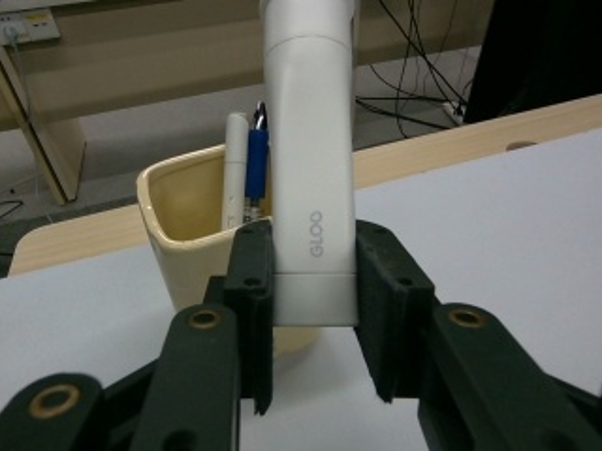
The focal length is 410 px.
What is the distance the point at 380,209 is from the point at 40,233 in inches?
13.15

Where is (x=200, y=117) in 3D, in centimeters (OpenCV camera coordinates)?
(-53.3, -57.0, 212.3)

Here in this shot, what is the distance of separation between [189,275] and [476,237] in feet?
0.81

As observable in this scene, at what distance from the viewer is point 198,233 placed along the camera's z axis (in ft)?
0.83

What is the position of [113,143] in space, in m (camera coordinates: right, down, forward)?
(-0.918, -0.401, 1.942)

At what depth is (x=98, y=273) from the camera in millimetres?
316

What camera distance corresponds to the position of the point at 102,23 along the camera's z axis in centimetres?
126.8

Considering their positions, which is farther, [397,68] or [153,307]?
[397,68]

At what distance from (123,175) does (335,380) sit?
170.1 cm

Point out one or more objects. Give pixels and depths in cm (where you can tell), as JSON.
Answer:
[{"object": "glue stick", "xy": [311, 160]}, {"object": "white pen", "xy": [237, 170], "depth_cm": 22.4}, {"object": "cup", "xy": [189, 233]}]

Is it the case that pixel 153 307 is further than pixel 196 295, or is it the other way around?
pixel 153 307

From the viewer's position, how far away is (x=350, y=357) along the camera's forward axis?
25.3 centimetres

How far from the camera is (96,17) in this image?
49.35 inches

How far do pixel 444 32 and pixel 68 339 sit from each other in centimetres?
179.2

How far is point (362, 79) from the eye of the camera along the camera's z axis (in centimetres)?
209.1

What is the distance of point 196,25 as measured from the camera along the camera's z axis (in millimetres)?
1360

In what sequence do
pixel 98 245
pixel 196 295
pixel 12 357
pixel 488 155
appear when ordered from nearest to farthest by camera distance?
pixel 196 295 → pixel 12 357 → pixel 98 245 → pixel 488 155

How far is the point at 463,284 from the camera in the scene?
297mm
